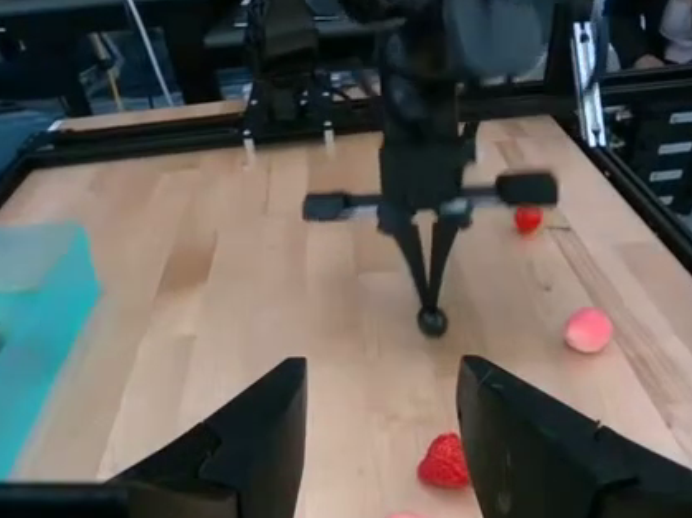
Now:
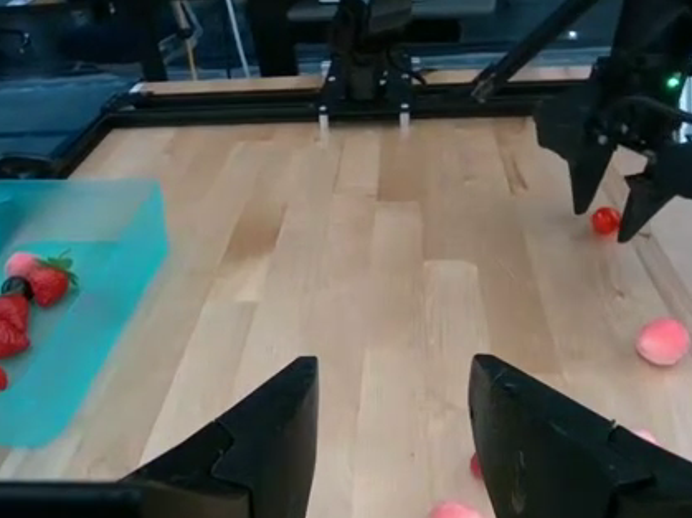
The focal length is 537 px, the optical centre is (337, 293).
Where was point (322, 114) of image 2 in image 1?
[247, 138]
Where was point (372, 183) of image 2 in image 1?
[302, 203]
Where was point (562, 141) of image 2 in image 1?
moved
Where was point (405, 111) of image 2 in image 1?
[329, 128]
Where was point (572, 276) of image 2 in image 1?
[500, 276]
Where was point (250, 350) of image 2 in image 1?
[191, 385]
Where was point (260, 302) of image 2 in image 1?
[197, 335]
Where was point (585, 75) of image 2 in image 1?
[497, 80]
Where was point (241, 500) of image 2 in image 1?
on the gripper
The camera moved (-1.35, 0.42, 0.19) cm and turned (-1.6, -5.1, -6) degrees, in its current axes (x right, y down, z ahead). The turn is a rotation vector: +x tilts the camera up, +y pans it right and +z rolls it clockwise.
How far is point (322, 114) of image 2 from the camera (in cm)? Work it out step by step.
In image 1: (247, 138)
Lens distortion: small
With the camera's turn undone = (247, 138) rotated by (1.6, 5.1, 6) degrees = (312, 117)
Parallax in x = 312 − 322 = -10 px
Pixels from centre = 312 − 337 = -25 px
Depth = (focal length × move right − pixels from centre × move ahead) / parallax = (537 × (-1.35) − (-25) × 0.19) / (-10) = (-724.95 − (-4.75)) / (-10) = -720.2 / (-10) = 72.0 cm
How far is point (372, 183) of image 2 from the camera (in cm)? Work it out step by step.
In image 1: (302, 203)
Lens distortion: small
With the camera's turn undone = (302, 203) rotated by (1.6, 5.1, 6) degrees = (360, 187)
Parallax in x = 360 − 372 = -12 px
Pixels from centre = 360 − 337 = 23 px
Depth = (focal length × move right − pixels from centre × move ahead) / parallax = (537 × (-1.35) − 23 × 0.19) / (-12) = (-724.95 − 4.37) / (-12) = -729.32 / (-12) = 60.8 cm
